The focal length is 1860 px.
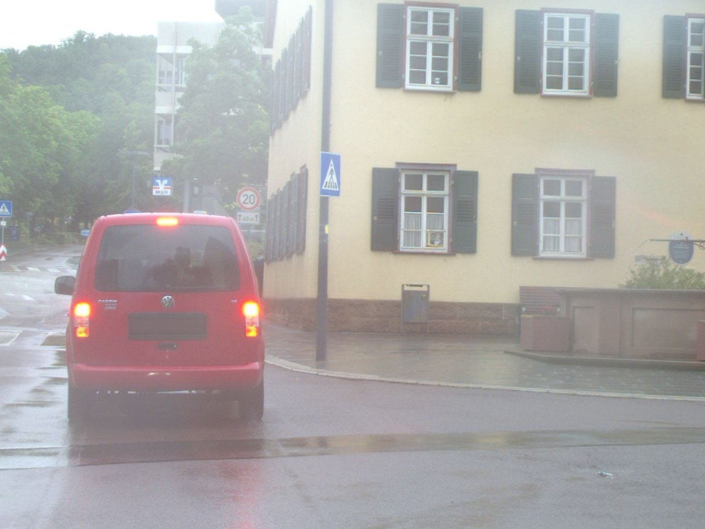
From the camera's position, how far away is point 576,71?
116 ft

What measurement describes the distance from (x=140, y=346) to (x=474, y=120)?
66.1 feet

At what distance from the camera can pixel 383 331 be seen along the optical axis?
114 ft

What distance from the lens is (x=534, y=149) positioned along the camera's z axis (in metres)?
35.1

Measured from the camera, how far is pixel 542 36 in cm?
3519

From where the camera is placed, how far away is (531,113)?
3512cm

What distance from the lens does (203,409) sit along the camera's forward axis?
51.4 feet

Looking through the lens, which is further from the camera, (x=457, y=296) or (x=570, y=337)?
(x=457, y=296)

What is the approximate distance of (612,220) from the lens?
35235 mm

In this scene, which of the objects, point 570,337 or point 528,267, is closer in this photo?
point 570,337

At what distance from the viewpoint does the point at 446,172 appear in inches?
1379

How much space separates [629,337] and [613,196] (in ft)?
34.0

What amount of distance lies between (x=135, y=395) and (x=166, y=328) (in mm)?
1052

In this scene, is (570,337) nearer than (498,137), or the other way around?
(570,337)

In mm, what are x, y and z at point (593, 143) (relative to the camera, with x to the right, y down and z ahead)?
(4585, -2282, 35248)

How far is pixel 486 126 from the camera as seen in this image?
3500cm

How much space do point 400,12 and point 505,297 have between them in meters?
5.68

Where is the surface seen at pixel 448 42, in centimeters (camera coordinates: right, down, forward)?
(181, -416, 3503)

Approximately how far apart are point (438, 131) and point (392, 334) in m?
3.89

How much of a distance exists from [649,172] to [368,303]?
594 centimetres

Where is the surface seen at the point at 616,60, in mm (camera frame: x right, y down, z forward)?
(5027, -3853, 35247)
